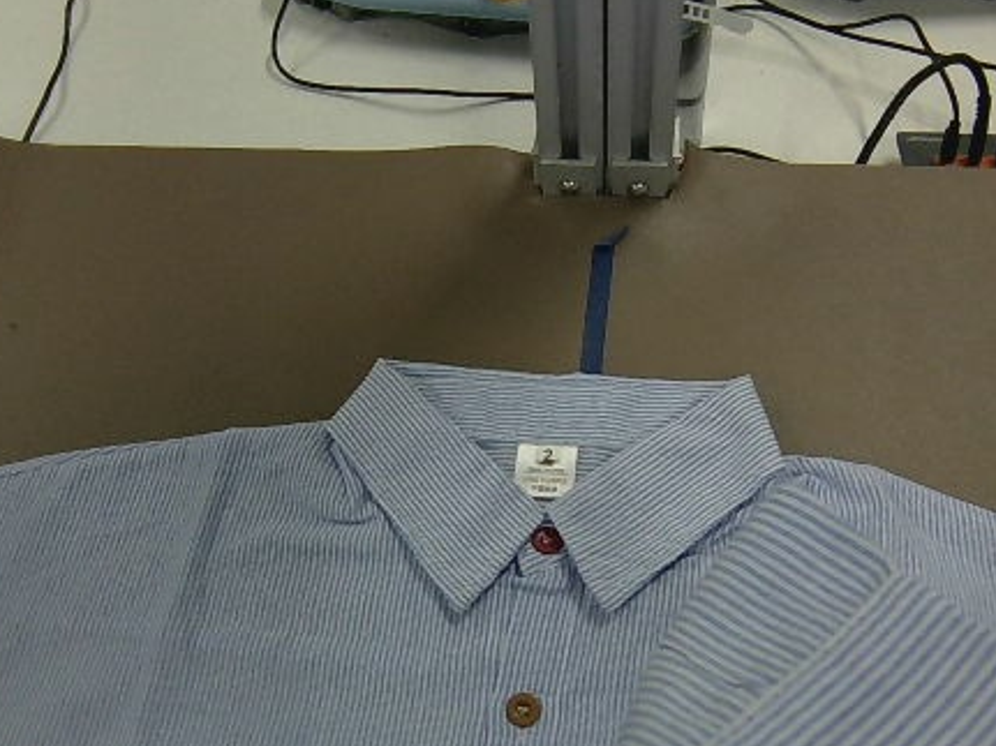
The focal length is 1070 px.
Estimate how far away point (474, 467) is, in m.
0.45
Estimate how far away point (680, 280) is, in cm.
49.1
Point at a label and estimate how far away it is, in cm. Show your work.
Pixel: (544, 467)
Edge pixels: (515, 470), (575, 474)
Apparent size = sqrt((575 - 515)**2 + (474 - 470)**2) = 60 px
Real size ~ 2.5 cm
Depth = focal length * real size / apparent size = 1070 * 2.5 / 60 = 44.6 cm
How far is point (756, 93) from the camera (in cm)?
66.9
